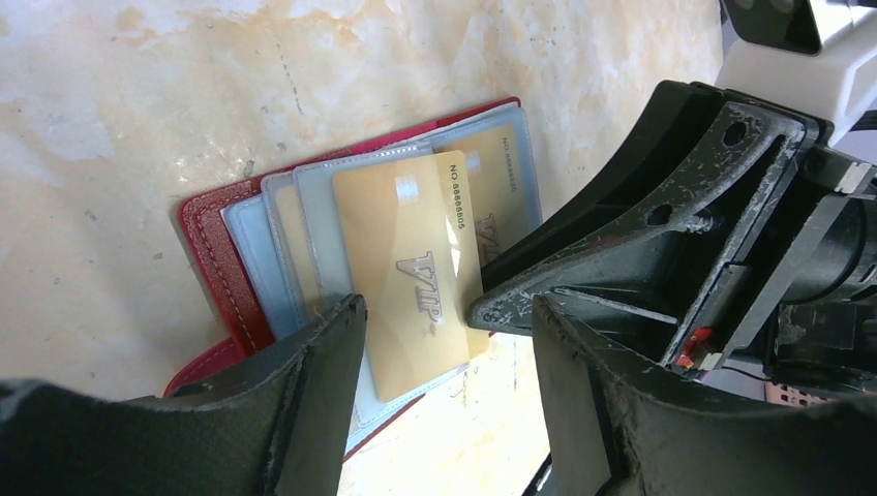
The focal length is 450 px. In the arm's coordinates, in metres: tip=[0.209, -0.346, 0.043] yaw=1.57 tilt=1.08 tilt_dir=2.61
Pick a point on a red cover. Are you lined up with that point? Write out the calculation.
Red cover: at (202, 224)
Going straight down, the gripper lands at: (408, 300)
Error right in the picture ≈ -0.066 m
Error up in the picture ≈ 0.026 m
Picture right, in the arm's axes = (cos(yaw), sin(yaw)) = (cos(1.57), sin(1.57)) = (0.001, 1.000)
Picture up, in the arm's axes = (-sin(yaw), cos(yaw)) = (-1.000, 0.001)
Move = error right × picture right + error up × picture up = -0.066 × (0.001, 1.000) + 0.026 × (-1.000, 0.001) = (-0.026, -0.066) m
Target = tip + move = (0.209, -0.346) + (-0.026, -0.066) = (0.183, -0.412) m
Distance to move = √((-0.026)² + (-0.066)²) = 0.071 m
Lined up (within 0.02 m)? 0.071 ≥ 0.02, so no
